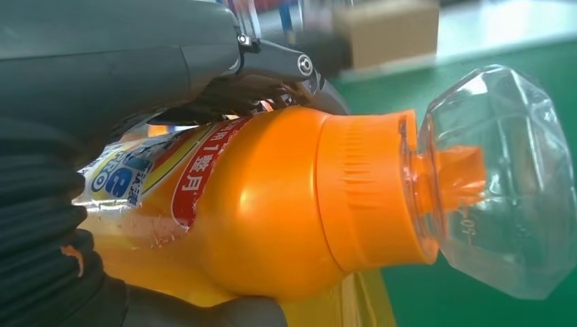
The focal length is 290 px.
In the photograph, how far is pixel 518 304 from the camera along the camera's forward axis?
225 millimetres

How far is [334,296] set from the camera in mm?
257
